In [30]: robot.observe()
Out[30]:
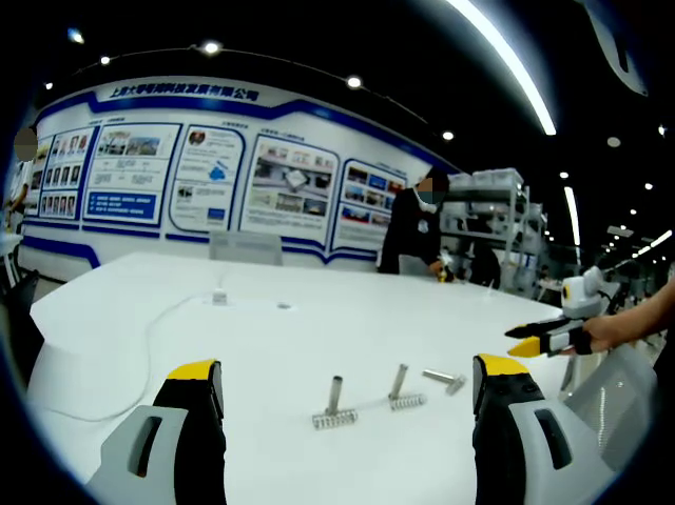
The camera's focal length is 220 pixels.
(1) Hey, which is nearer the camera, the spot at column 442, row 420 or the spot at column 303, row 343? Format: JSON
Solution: {"value": "spot at column 442, row 420"}
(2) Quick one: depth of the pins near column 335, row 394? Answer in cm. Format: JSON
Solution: {"value_cm": 21.8}
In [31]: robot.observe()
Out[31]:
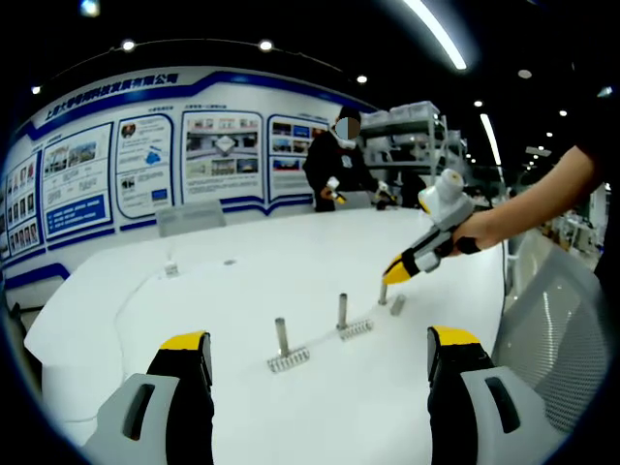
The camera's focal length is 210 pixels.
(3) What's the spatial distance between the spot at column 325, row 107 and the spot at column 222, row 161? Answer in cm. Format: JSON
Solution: {"value_cm": 168.1}
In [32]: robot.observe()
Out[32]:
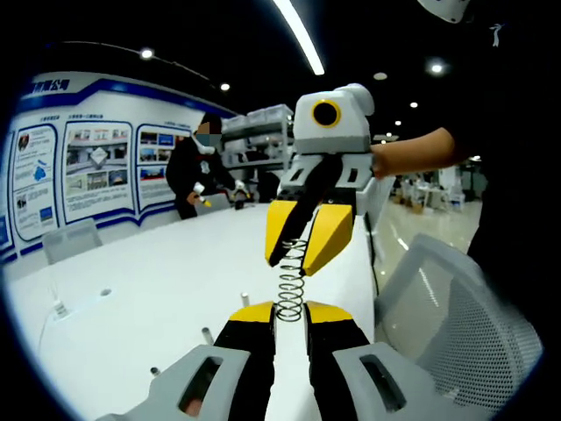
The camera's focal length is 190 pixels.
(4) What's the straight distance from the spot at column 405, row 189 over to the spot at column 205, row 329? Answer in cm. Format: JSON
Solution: {"value_cm": 627.3}
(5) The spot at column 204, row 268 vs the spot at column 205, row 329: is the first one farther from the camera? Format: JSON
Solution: {"value": true}
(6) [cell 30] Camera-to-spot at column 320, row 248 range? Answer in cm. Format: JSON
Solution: {"value_cm": 242.3}
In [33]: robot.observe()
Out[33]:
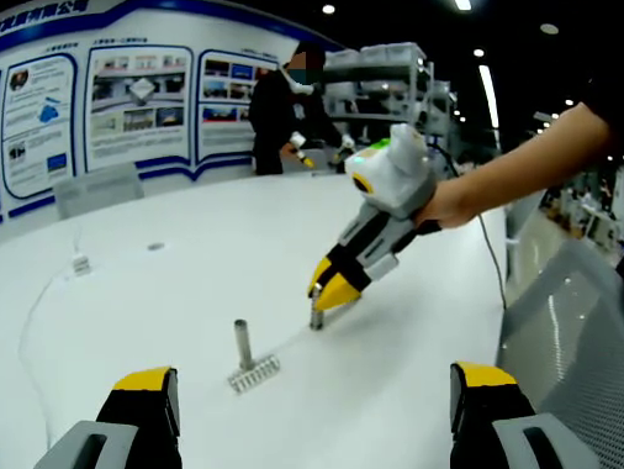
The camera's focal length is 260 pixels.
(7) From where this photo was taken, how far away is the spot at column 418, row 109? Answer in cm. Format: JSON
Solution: {"value_cm": 227.2}
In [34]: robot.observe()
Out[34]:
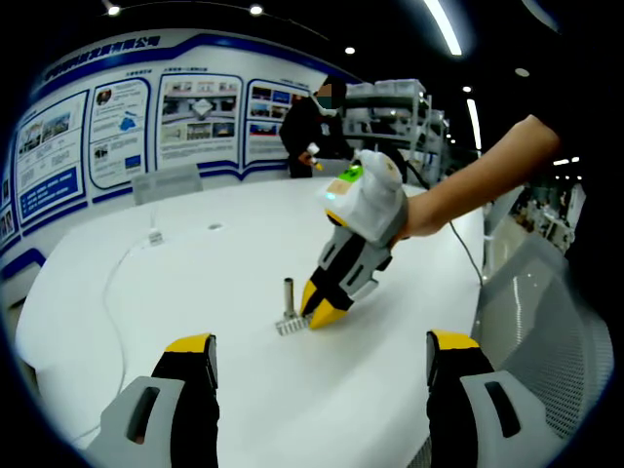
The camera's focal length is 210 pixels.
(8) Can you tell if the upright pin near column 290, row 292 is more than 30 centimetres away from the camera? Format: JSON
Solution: {"value": false}
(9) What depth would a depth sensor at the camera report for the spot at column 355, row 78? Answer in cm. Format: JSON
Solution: {"value_cm": 277.8}
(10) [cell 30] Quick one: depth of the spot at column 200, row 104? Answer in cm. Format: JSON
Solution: {"value_cm": 152.8}
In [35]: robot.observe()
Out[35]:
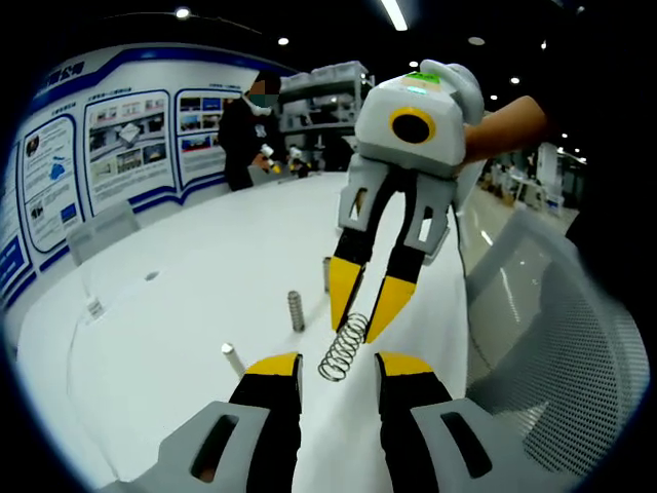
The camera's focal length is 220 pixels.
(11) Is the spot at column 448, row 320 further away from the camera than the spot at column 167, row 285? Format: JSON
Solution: {"value": false}
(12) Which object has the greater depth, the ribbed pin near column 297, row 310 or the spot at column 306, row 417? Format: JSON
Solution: {"value": "ribbed pin near column 297, row 310"}
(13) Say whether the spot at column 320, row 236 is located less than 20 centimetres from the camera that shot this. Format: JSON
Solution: {"value": false}
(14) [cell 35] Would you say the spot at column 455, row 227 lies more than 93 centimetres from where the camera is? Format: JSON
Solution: {"value": false}
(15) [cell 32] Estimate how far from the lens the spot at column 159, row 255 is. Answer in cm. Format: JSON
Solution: {"value_cm": 56.2}
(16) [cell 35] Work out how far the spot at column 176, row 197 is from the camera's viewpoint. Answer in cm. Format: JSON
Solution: {"value_cm": 171.2}
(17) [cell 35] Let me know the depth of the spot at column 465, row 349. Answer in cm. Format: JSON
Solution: {"value_cm": 21.5}
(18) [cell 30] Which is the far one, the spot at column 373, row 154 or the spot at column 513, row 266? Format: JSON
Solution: {"value": "spot at column 373, row 154"}
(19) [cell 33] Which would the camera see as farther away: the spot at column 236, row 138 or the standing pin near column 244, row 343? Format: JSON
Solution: {"value": "spot at column 236, row 138"}
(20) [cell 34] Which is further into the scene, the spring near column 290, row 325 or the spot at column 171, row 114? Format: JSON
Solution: {"value": "spot at column 171, row 114"}
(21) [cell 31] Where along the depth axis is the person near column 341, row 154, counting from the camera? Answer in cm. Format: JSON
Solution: {"value_cm": 156.7}
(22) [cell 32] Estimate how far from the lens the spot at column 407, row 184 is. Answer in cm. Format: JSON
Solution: {"value_cm": 495.6}
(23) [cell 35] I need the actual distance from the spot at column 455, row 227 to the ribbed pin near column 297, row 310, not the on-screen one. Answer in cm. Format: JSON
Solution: {"value_cm": 54.2}
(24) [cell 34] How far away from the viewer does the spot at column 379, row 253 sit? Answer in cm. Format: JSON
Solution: {"value_cm": 20.3}
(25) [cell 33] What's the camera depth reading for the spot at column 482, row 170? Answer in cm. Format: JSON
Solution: {"value_cm": 23.3}
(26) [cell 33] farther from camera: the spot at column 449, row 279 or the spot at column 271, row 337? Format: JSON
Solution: {"value": "spot at column 449, row 279"}
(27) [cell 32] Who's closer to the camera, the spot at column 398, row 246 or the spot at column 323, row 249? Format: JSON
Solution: {"value": "spot at column 323, row 249"}
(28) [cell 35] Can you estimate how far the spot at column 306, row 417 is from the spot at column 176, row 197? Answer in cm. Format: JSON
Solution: {"value_cm": 231.7}
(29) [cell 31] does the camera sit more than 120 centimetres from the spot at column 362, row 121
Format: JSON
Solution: {"value": true}
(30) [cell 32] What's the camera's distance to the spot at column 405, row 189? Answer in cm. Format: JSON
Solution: {"value_cm": 501.5}
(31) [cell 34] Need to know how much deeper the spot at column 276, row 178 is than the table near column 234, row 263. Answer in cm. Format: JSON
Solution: {"value_cm": 218.5}
